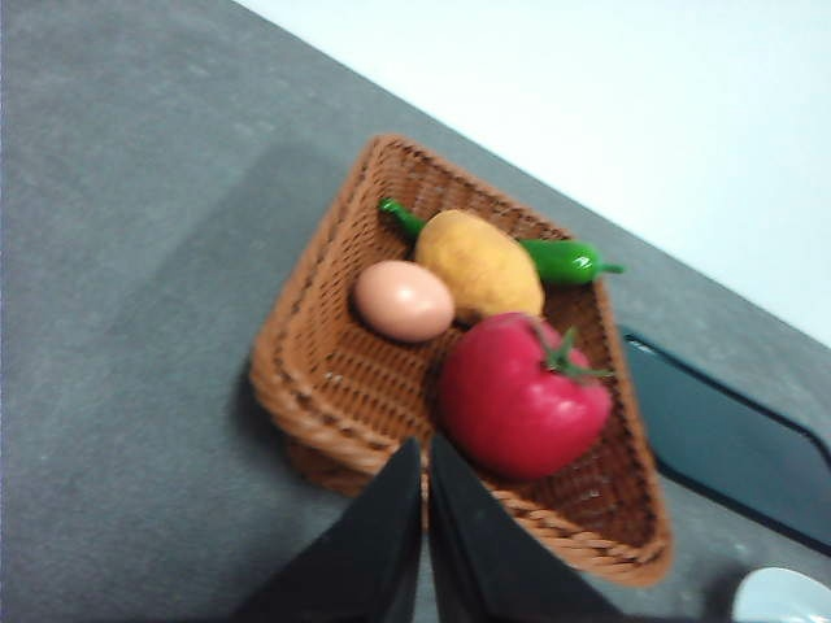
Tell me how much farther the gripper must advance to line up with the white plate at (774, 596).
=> 17.0 centimetres
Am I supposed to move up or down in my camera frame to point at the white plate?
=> down
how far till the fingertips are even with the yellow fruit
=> 23.6 centimetres
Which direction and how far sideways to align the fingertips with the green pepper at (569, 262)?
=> 10.0 centimetres right
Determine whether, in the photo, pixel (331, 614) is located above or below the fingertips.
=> below
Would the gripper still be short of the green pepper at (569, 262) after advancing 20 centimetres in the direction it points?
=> yes
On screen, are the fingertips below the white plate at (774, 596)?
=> no
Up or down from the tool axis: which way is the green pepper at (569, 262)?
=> down
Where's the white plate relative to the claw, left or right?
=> right
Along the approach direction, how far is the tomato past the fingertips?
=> 12.9 centimetres
